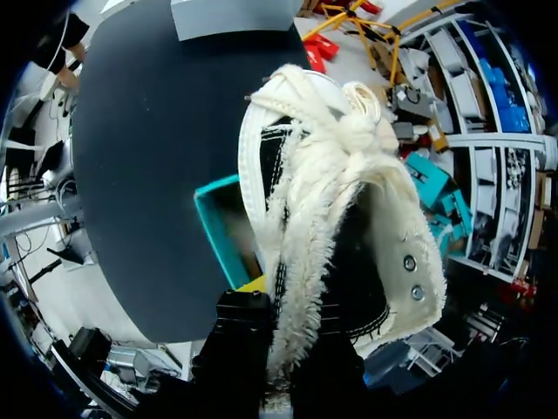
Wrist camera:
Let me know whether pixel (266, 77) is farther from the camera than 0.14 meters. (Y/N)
Y
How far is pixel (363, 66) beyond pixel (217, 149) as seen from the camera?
My estimate is 0.858 meters.
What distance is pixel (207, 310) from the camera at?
I'd say 0.394 meters.
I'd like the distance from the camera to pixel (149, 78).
Close to 0.272 meters.
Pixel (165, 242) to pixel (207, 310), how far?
~0.203 meters
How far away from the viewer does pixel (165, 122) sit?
Maybe 0.309 meters.
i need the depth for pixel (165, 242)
Approximately 0.346 meters.
